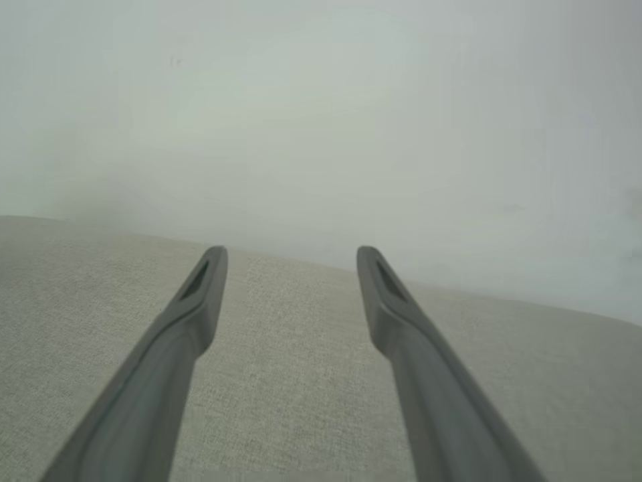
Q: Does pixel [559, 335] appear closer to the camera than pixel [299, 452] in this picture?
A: Nope.
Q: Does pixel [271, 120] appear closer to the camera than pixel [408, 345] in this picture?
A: Nope.
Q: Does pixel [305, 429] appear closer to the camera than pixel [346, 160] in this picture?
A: Yep.
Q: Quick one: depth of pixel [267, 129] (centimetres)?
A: 54
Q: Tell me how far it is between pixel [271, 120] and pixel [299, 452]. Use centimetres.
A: 46
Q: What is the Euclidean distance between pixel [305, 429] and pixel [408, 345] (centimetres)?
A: 20
